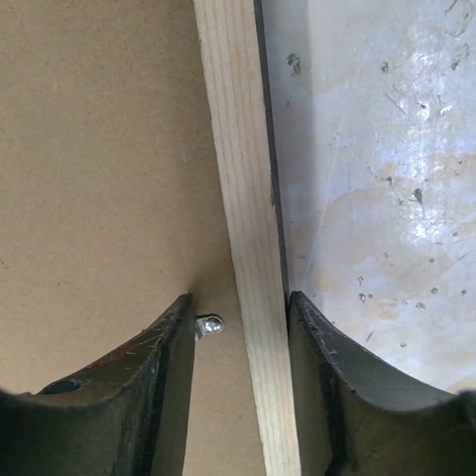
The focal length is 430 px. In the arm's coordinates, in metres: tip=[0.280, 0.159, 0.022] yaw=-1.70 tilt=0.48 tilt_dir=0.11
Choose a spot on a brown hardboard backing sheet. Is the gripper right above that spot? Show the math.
Brown hardboard backing sheet: at (30, 217)
Where the gripper would land: (242, 299)
Error right in the image ≈ -0.073 m
Error up in the image ≈ 0.027 m
Image right, in the arm's axes = (cos(yaw), sin(yaw)) = (cos(-1.70), sin(-1.70)) = (-0.129, -0.992)
Image up, in the arm's axes = (-sin(yaw), cos(yaw)) = (0.992, -0.129)
Move = error right × image right + error up × image up = -0.073 × (-0.129, -0.992) + 0.027 × (0.992, -0.129) = (0.036, 0.069) m
Goal = tip + move = (0.280, 0.159) + (0.036, 0.069) = (0.316, 0.228) m
Distance to move = √(0.036² + 0.069²) = 0.078 m
Lined up (within 0.02 m)? 0.078 ≥ 0.02, so no
